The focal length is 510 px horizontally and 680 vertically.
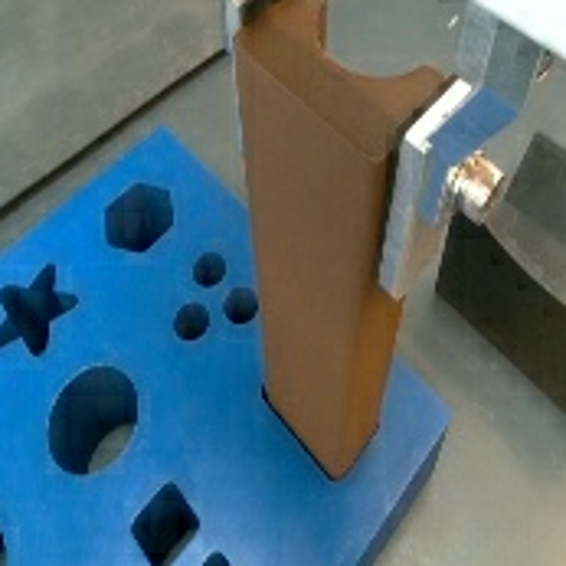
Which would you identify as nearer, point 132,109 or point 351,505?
point 351,505

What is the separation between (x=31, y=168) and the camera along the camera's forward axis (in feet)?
1.257

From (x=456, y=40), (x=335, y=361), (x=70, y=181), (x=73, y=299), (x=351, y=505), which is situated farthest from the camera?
(x=456, y=40)

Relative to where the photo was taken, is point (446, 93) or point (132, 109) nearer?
point (446, 93)

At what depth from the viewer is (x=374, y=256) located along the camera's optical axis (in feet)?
0.445

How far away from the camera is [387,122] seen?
117 millimetres

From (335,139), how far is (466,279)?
211mm

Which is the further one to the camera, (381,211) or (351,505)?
(351,505)

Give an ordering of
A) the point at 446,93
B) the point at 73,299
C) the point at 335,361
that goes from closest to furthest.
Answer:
the point at 446,93, the point at 335,361, the point at 73,299

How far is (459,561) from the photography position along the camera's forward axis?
0.254 meters

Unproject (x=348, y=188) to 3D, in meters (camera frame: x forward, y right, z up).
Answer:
(0.123, 0.016, 0.017)

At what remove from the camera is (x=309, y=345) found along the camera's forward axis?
0.180 metres

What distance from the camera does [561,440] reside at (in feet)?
0.918

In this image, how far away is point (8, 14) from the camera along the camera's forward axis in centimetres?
37.3

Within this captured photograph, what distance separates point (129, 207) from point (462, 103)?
0.266 m

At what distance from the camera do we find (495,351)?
308 mm

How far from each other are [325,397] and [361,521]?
0.192 feet

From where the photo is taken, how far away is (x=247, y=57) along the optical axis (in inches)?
5.13

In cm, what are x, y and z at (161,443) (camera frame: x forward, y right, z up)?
(24.1, -5.7, -5.7)

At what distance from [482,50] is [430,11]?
1.380 ft

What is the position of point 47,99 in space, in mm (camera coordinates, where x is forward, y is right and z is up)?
(387, -175, 102)

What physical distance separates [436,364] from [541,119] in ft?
0.648

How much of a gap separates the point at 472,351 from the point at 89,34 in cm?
33.1
